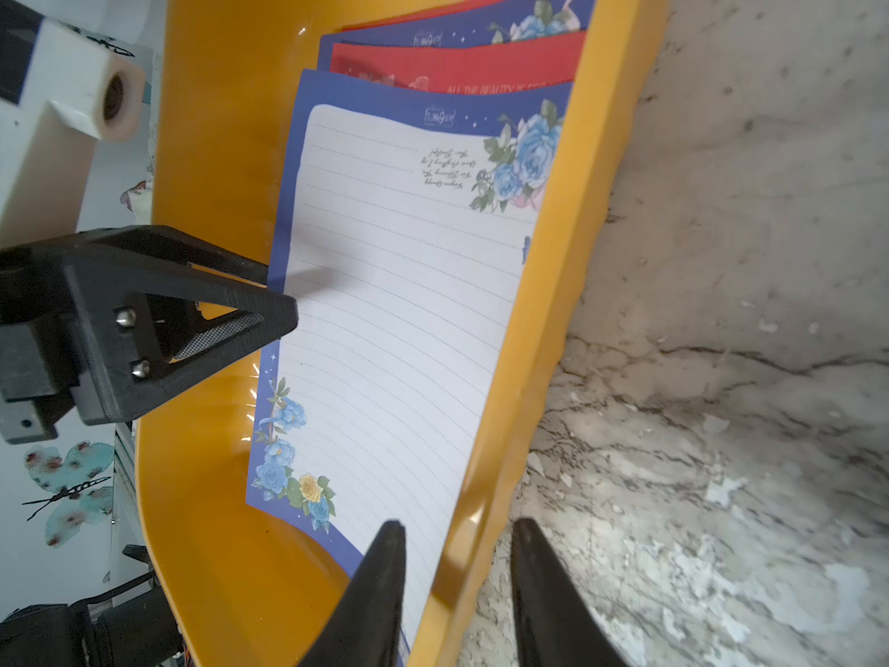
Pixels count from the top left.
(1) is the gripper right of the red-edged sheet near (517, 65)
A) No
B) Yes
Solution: A
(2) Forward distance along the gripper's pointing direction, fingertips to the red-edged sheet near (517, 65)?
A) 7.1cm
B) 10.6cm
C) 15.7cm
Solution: B
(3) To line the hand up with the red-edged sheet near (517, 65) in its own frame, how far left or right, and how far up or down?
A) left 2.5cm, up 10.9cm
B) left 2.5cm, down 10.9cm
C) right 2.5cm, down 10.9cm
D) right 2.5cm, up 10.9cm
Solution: D
